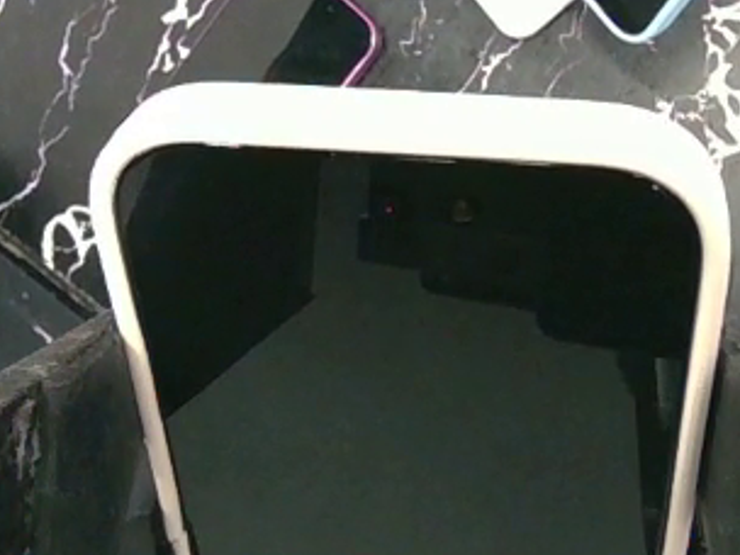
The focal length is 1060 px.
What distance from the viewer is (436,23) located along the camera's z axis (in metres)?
0.454

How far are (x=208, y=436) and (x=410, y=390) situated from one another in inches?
1.14

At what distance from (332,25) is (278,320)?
34.8cm

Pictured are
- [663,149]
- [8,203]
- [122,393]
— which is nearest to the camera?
[663,149]

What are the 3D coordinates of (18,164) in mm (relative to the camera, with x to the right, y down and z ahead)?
(-172, -57, 536)

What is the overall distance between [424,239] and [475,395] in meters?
0.024

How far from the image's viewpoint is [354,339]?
0.133m

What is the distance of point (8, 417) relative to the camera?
0.106 metres

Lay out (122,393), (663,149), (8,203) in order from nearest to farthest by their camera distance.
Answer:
(663,149)
(122,393)
(8,203)

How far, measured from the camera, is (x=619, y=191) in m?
0.112

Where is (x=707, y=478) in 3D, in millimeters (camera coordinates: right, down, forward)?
(42, 25, 130)

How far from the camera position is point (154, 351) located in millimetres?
138

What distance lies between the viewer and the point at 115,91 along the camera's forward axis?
514mm

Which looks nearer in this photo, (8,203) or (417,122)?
(417,122)

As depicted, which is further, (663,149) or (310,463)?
(310,463)

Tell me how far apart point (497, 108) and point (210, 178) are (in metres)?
0.034

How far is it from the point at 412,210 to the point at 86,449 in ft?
0.149

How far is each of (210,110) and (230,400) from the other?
0.133 ft

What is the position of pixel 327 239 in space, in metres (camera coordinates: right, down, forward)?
(-0.005, -0.005, 0.125)

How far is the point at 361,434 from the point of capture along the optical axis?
141 millimetres

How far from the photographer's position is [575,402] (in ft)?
0.428

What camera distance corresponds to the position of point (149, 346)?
138mm
